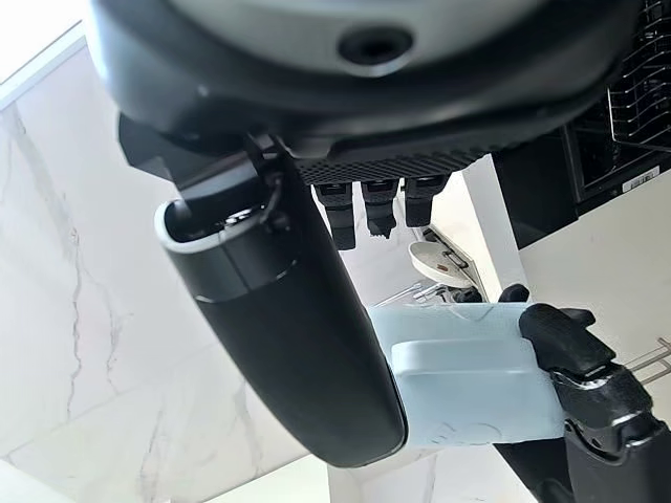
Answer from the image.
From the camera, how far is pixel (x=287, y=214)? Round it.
6 cm.
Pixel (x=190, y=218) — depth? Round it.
6 cm.
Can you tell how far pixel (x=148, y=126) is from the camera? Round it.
5 cm.
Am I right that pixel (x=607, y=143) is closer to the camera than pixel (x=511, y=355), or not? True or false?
False.
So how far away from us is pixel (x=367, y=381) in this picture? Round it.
8 cm.
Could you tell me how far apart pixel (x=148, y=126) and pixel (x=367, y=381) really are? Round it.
7 cm.
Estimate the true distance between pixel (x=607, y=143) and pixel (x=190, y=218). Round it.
53 cm.
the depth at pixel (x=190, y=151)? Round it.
6 cm.
